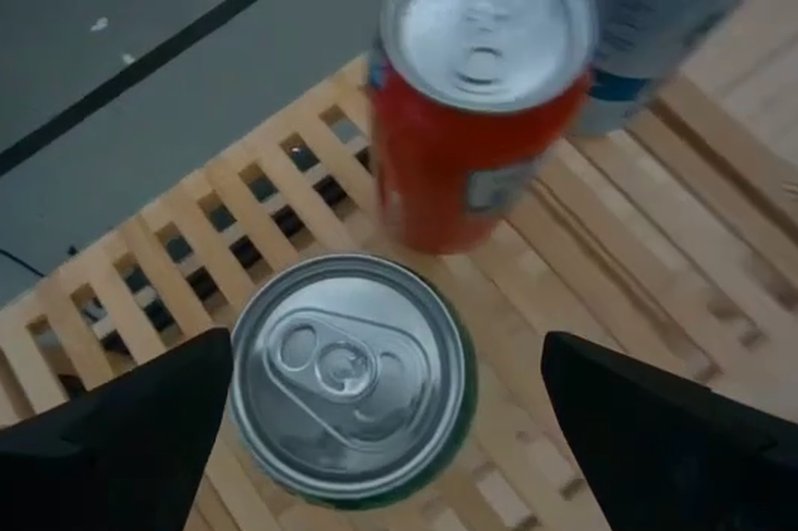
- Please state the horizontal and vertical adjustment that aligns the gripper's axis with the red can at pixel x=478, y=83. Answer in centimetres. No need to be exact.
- 2 cm to the right, 6 cm up.
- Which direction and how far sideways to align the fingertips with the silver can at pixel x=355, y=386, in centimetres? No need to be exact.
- 1 cm to the left.
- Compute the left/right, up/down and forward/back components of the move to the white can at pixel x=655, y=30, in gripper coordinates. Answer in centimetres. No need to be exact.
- 10 cm to the right, 8 cm up, 9 cm forward.
